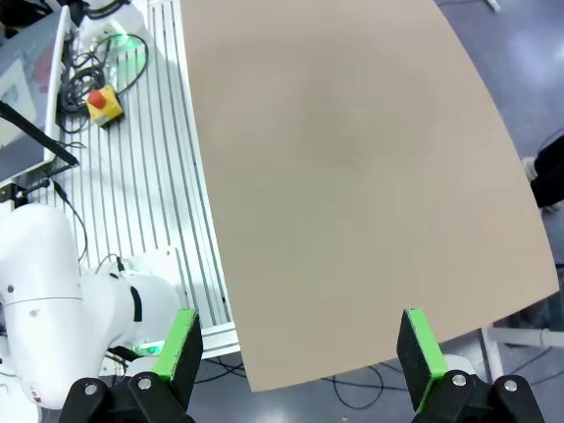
In this picture, how far from the camera is the surface at (302, 232)?
(A) 0.58 m (B) 0.33 m
(A) 0.58 m
The surface at (109, 185) and the surface at (560, 13): which one is nearer to the camera?
(A) the surface at (560, 13) (B) the surface at (109, 185)
(B) the surface at (109, 185)
How much distance lies between the surface at (302, 232) and the surface at (560, 13), point to point?
(A) 5.78 m (B) 4.08 m (C) 2.88 m (D) 2.04 m
(C) 2.88 m
How far apart are the surface at (267, 377) and the surface at (76, 282) in real space, point to point?
(A) 0.52 m (B) 0.32 m
(B) 0.32 m
Determine whether the surface at (267, 377) is positioned farther from the camera than the surface at (76, 282).
(A) Yes (B) No
(A) Yes
